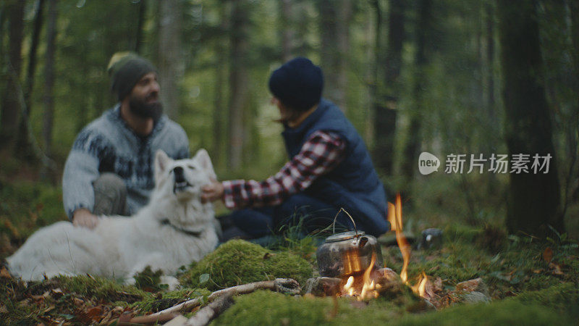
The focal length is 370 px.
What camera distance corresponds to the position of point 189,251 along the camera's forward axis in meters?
3.47

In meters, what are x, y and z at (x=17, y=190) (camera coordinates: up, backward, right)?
(-0.50, -6.83, -4.96)

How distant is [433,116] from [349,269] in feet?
11.0

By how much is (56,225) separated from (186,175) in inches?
50.3

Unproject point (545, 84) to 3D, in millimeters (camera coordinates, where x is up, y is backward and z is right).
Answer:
(764, -3643, 2489)

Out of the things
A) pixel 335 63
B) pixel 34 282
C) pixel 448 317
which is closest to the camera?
pixel 448 317

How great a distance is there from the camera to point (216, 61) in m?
13.0

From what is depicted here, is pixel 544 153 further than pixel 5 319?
Yes

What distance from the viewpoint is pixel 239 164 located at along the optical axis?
12.6m

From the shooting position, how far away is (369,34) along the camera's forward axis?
17562mm

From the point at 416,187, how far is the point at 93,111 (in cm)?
977

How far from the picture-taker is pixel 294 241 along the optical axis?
126 inches

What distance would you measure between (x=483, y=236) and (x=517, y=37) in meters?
2.03

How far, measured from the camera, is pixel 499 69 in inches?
168

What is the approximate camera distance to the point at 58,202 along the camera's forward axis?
6.21m

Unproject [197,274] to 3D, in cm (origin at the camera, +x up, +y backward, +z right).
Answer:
(-83, -281, -69)

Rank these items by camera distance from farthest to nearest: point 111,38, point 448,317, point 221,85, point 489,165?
1. point 221,85
2. point 111,38
3. point 489,165
4. point 448,317

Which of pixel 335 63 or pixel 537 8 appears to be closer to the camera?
pixel 537 8

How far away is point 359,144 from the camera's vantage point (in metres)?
3.43

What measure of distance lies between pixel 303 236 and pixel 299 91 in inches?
52.3

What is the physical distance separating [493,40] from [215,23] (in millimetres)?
8052

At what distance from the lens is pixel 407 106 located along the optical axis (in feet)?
16.8

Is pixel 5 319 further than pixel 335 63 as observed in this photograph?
No
